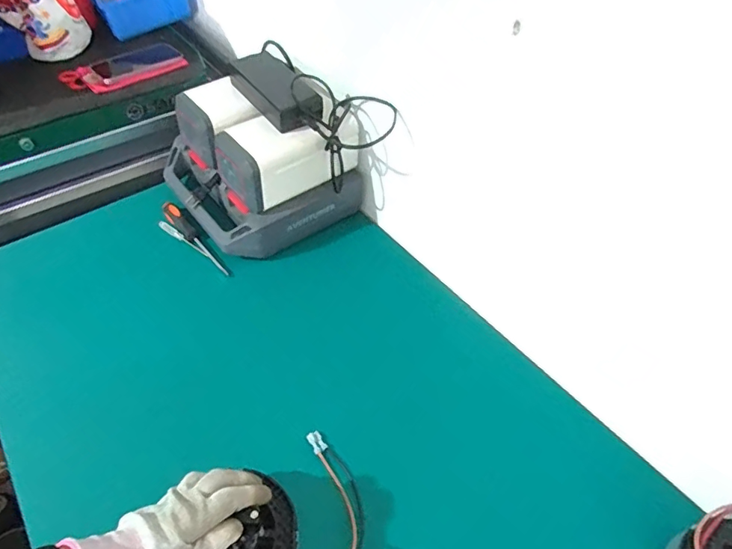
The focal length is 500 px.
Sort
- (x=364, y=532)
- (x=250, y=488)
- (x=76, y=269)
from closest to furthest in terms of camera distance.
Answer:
(x=250, y=488)
(x=364, y=532)
(x=76, y=269)

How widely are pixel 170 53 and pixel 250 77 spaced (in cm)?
25.1

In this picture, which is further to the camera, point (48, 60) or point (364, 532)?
point (48, 60)

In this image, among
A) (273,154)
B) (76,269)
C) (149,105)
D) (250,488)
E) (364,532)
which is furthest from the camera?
(149,105)

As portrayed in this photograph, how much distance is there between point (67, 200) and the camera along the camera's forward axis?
0.87 m

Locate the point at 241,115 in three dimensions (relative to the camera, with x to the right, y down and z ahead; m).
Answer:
(-0.188, -0.238, 0.742)

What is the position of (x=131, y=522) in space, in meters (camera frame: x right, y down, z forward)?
(-0.192, 0.203, 0.396)

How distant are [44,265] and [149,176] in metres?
0.28

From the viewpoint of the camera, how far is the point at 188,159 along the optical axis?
2.780 feet

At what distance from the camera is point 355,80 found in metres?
1.08

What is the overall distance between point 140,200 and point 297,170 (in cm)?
30.1

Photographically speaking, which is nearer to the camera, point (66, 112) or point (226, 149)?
point (226, 149)

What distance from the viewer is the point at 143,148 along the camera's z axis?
0.90m

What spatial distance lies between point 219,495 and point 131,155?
691 millimetres

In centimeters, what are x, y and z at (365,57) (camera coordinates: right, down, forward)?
(-0.6, -46.7, 109.3)

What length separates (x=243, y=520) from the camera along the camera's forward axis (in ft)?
1.39

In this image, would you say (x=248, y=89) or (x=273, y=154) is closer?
(x=273, y=154)

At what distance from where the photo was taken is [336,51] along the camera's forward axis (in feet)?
3.50

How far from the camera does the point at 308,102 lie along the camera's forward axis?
721 millimetres

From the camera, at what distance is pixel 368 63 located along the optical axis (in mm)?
1088

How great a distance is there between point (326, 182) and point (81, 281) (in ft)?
1.37

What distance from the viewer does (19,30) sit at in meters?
0.84

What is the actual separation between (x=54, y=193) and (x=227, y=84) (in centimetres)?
37.4
